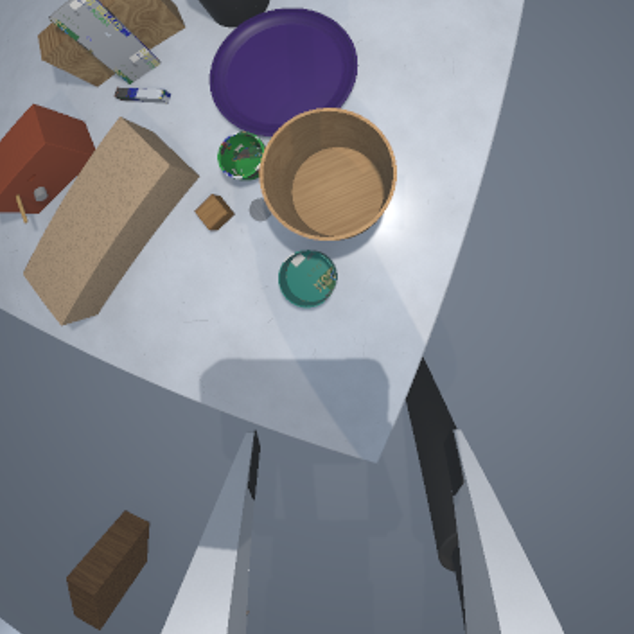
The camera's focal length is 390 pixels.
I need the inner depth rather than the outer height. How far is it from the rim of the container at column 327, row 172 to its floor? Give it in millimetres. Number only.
104
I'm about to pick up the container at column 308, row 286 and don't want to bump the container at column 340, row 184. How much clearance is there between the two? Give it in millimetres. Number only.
13
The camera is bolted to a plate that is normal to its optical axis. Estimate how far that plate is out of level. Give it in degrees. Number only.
13
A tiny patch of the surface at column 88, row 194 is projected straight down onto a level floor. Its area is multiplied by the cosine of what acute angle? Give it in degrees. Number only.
0
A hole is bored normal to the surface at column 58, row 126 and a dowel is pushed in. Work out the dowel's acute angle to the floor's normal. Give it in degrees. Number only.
90
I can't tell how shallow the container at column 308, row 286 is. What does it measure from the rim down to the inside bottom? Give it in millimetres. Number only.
31
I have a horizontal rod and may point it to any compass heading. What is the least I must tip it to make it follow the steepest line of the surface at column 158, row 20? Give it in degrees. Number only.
90
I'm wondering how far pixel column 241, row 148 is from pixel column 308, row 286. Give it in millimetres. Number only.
159
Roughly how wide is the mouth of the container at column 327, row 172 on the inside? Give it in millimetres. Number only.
97
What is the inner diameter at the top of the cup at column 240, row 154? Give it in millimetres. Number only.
42
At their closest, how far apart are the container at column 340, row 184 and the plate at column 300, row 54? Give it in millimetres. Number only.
19
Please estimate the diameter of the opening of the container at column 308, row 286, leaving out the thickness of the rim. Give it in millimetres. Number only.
52
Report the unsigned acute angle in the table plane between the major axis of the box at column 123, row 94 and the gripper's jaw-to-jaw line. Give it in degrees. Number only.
15
